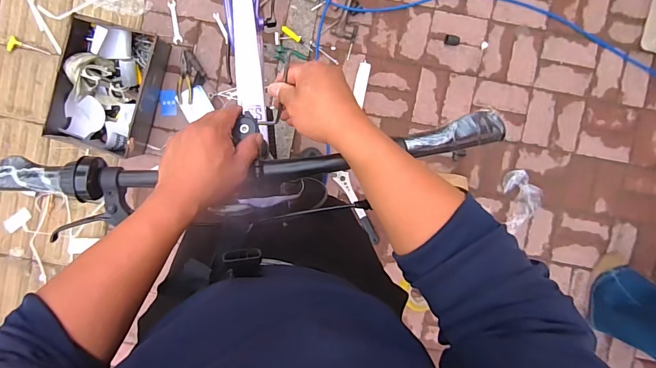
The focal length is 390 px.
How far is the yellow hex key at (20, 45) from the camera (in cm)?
134.3
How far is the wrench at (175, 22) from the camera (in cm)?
134.4
